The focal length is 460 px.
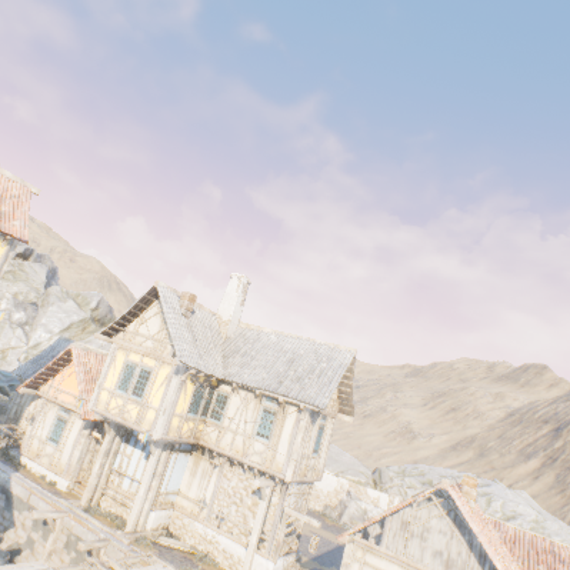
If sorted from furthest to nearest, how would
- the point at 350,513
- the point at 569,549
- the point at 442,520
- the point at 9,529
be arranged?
1. the point at 350,513
2. the point at 569,549
3. the point at 9,529
4. the point at 442,520

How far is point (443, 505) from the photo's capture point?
17019mm

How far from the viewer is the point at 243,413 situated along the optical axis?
67.1 ft

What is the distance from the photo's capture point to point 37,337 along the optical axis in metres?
48.0

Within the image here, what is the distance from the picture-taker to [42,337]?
4825cm

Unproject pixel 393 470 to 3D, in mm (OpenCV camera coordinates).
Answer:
(8413, 14729, 38566)

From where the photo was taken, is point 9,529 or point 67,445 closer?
point 9,529

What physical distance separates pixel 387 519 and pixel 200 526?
25.9 ft

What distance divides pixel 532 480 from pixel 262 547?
57680 millimetres

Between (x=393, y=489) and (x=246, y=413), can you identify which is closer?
(x=246, y=413)

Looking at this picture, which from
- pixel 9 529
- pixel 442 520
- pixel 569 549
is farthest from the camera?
pixel 569 549

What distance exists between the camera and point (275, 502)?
19.3m

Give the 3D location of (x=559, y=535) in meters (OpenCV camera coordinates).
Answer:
(20.08, 18.43, 37.33)

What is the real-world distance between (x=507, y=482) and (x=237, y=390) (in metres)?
58.6

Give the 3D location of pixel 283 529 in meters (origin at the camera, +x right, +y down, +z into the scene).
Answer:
(-0.18, 9.62, 18.83)

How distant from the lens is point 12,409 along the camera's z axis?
2734 cm

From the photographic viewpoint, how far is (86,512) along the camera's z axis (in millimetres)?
19505

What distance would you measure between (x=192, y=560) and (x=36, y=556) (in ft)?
20.7

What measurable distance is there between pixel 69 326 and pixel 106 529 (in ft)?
124

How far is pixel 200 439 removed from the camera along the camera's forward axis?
68.1 ft

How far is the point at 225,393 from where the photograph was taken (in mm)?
21100

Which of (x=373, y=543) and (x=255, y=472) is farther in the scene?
(x=255, y=472)

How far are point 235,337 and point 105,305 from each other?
1493 inches
